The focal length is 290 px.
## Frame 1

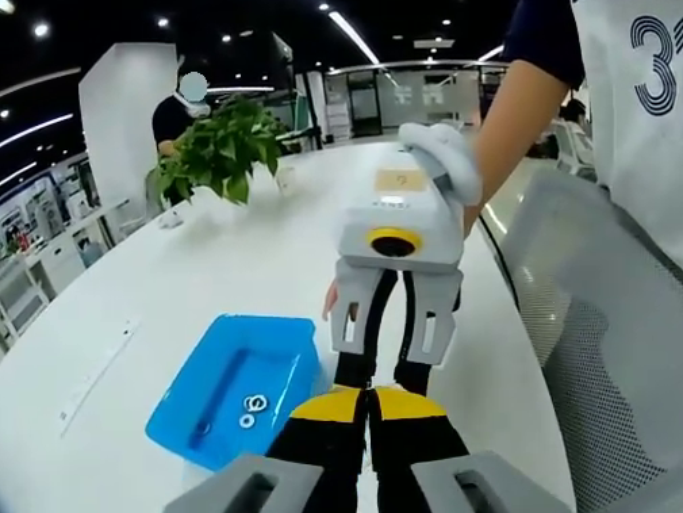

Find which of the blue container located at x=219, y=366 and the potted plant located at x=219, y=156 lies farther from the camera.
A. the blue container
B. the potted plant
B
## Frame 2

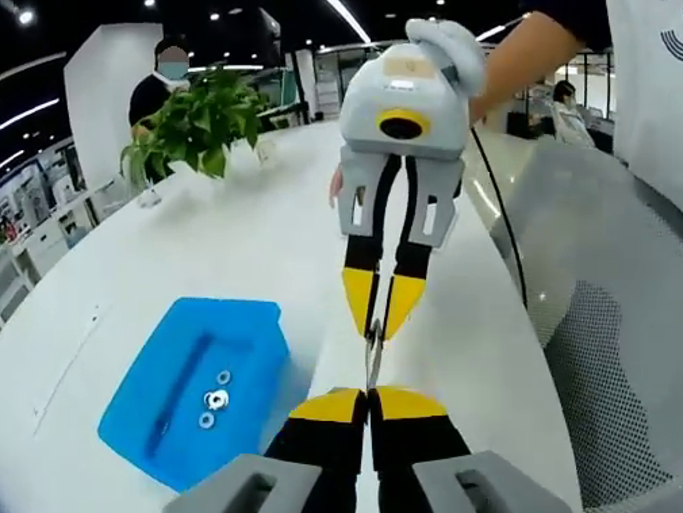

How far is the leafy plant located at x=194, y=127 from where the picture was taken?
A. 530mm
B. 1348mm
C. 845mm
A
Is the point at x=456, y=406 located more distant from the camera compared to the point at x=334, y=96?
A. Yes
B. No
B
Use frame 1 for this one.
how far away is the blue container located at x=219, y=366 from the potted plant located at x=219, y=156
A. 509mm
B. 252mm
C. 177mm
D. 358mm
A
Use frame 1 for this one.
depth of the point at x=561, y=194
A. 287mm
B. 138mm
A
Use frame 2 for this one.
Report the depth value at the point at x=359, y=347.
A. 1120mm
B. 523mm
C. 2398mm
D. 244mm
D
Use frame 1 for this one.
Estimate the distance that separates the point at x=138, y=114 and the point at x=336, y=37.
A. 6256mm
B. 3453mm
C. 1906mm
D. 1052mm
B
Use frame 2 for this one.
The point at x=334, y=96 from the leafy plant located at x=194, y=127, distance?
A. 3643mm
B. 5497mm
B
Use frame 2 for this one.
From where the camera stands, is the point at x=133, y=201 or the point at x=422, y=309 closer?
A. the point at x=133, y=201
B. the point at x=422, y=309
B
